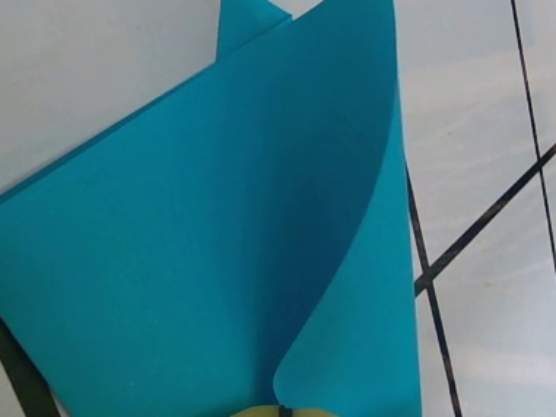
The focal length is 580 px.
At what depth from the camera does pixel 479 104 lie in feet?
0.589

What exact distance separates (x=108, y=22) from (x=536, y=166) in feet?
0.595

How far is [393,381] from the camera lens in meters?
0.108

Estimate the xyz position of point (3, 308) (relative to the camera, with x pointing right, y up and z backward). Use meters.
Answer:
(-0.033, -0.012, -0.069)

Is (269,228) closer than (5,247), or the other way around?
(5,247)

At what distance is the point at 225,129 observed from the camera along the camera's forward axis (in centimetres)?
9.1

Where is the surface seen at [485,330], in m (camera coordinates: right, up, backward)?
(0.064, -0.037, -0.175)

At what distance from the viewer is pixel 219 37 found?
0.099 m

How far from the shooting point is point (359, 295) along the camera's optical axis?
0.342 feet

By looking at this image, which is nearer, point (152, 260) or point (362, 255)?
point (152, 260)

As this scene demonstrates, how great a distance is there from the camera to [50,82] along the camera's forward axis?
76 mm

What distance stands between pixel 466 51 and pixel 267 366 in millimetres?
124

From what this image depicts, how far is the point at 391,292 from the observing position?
10.9cm

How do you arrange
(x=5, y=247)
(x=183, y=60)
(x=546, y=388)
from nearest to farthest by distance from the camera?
(x=5, y=247) < (x=183, y=60) < (x=546, y=388)

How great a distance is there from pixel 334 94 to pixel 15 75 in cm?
5.2

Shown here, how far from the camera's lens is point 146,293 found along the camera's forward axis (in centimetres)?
8.0

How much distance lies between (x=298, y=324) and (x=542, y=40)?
0.188 m

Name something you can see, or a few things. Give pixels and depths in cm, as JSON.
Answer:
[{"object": "creased teal-blue paper sheet", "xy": [193, 282], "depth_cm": 8.4}]
